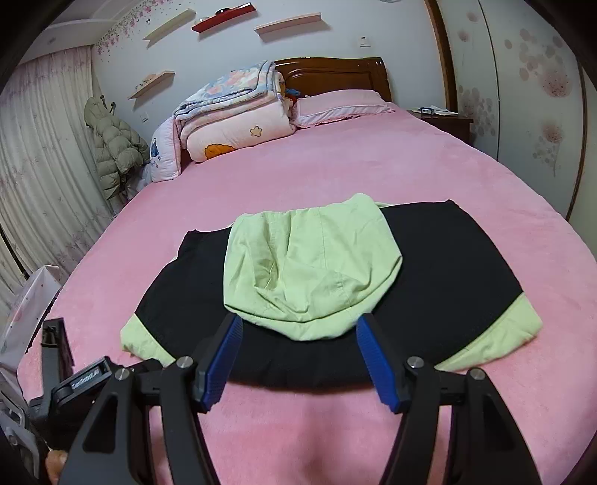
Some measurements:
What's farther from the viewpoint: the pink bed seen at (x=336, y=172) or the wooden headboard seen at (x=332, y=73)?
The more distant is the wooden headboard.
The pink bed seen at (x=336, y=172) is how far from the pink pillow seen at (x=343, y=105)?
Around 90.2 centimeters.
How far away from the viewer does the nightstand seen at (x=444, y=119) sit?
108.5 centimeters from the camera.
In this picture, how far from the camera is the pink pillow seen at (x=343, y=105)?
115.1 centimeters.
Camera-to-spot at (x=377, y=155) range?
Somewhere near 62.2 centimeters.
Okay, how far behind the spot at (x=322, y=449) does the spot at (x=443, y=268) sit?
Depth difference is 9.5 centimeters.
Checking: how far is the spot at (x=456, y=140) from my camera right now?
I'd say 63.6 centimeters.
